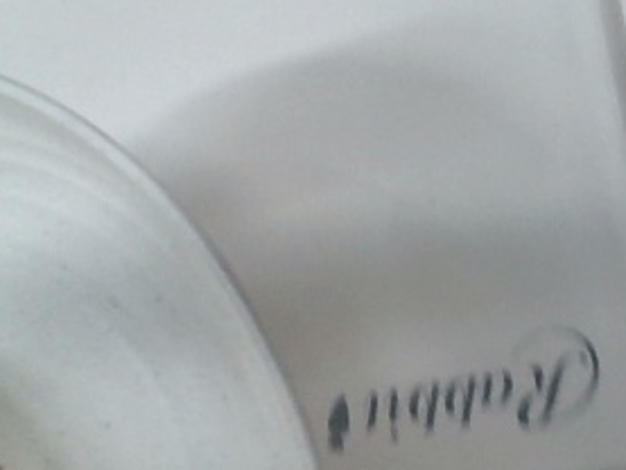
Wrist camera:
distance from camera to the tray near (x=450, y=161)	25.2 cm
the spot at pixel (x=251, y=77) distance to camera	27.0 cm
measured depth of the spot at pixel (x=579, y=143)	23.9 cm
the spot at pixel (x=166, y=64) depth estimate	27.9 cm
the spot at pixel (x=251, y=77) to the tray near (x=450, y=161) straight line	6.6 cm
